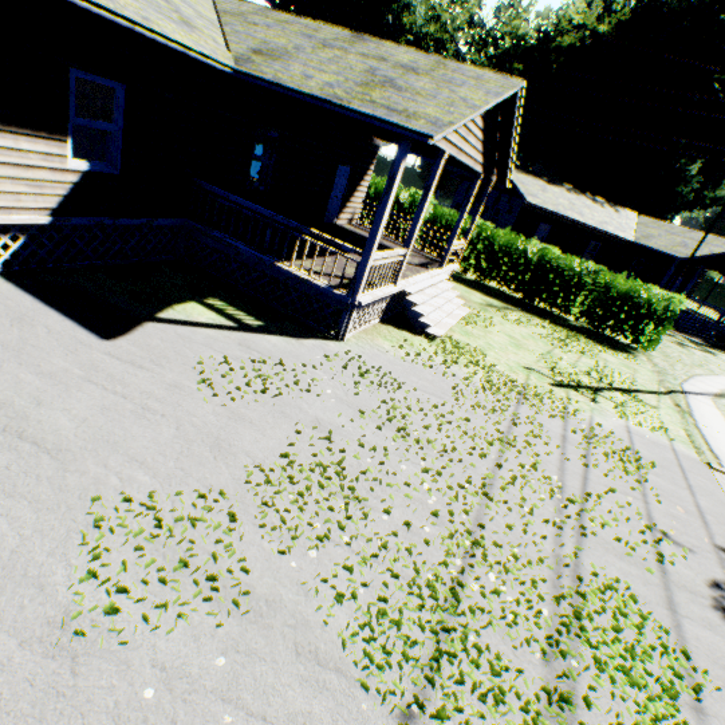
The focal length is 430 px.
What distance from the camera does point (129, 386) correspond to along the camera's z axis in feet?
20.0

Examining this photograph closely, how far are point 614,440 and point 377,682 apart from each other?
28.2ft

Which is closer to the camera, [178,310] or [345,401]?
[345,401]

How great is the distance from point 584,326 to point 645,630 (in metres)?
18.3

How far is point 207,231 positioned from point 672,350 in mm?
23382

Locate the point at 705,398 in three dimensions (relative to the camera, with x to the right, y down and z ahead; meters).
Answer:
(12.61, 1.35, 15.83)

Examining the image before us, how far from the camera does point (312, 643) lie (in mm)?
3812

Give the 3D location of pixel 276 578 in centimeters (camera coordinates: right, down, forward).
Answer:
(-86, 216, 425)

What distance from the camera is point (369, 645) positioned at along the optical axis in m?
3.96

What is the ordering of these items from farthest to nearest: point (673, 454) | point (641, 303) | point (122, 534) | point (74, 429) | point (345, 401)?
point (641, 303)
point (673, 454)
point (345, 401)
point (74, 429)
point (122, 534)

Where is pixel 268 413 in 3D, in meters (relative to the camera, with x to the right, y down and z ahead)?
(-1.45, 0.79, 6.61)

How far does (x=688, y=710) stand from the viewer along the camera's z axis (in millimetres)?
4437

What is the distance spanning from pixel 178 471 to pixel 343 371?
416cm

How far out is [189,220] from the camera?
1075cm

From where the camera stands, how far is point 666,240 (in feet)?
105

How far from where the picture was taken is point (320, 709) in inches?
133

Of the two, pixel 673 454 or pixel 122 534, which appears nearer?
pixel 122 534

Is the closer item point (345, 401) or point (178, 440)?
point (178, 440)

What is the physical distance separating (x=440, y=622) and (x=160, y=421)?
4.18m

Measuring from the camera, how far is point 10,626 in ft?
10.5

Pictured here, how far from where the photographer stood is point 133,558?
3.97m

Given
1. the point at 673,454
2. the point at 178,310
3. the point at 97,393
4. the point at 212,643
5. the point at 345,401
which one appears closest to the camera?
the point at 212,643

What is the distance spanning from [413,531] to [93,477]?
12.3 feet
